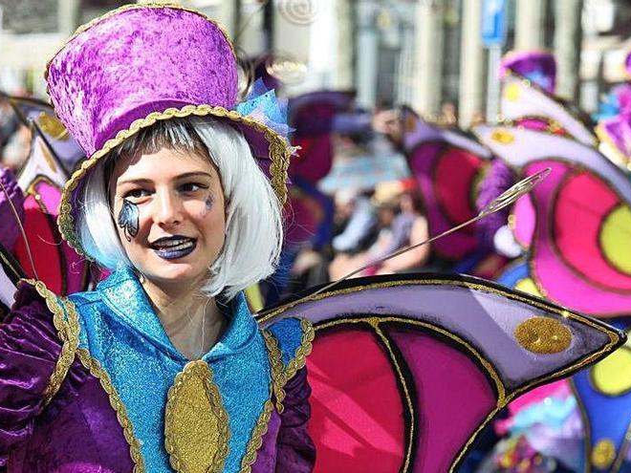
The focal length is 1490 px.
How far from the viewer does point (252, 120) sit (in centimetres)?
210

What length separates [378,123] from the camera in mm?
11191

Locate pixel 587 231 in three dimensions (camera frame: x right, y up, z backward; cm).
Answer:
(98, 2, -534)

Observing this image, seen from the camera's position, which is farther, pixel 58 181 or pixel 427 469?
pixel 58 181

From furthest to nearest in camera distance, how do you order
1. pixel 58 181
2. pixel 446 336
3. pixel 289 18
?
pixel 289 18 → pixel 58 181 → pixel 446 336

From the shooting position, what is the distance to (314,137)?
834 centimetres

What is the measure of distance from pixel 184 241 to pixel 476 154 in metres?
5.32

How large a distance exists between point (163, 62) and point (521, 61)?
6.68 metres

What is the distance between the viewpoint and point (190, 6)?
2188 mm

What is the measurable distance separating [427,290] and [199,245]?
0.53 m

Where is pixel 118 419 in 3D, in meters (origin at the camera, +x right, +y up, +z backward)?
(-0.27, -0.25, -2.02)

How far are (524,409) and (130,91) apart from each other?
159 inches

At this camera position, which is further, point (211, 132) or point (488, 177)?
point (488, 177)

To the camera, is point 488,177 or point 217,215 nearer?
point 217,215

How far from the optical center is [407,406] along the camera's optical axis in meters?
2.58

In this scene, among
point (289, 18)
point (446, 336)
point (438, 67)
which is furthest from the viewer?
point (438, 67)

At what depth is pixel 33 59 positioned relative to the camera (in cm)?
2481

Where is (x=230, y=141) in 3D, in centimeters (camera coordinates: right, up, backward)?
(-12, 13, -210)

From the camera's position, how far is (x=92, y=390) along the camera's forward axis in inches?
79.0

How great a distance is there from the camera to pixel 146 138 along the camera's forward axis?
2053 millimetres

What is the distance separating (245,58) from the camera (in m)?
3.34

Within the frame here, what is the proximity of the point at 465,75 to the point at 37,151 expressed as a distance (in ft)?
33.2

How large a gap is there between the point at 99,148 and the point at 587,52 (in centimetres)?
2328
